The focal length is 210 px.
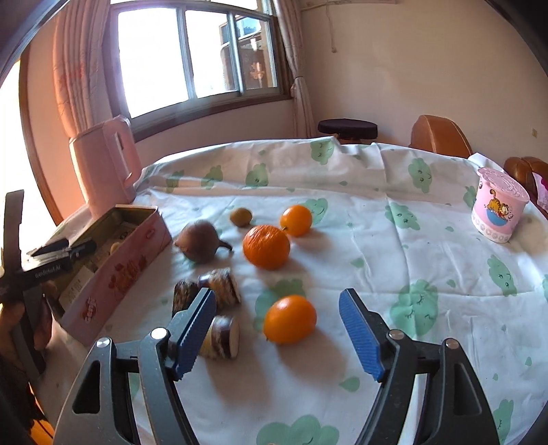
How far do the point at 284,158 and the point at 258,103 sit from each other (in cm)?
164.6

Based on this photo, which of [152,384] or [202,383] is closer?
[152,384]

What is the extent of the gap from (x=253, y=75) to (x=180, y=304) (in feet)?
7.033

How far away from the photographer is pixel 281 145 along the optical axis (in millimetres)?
362

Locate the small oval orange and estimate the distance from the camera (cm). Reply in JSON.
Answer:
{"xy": [290, 319], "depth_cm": 13.4}

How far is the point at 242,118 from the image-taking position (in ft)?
5.040

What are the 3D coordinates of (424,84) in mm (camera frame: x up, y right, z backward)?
(1555, 1527, -1317)

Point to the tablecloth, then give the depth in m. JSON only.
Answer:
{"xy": [393, 239], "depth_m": 0.215}

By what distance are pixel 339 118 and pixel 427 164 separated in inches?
84.01

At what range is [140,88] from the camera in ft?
2.834

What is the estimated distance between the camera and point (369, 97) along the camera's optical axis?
175.5 cm

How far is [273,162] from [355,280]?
0.258 meters

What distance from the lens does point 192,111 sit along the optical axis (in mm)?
1165

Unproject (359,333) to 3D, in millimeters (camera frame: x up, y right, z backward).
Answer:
(-44, 37, -82)

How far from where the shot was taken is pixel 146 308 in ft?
0.585

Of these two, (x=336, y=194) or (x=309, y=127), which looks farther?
(x=309, y=127)

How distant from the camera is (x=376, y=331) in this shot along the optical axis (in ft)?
0.234

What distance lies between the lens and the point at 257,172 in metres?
0.365

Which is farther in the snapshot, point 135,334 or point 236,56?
point 236,56
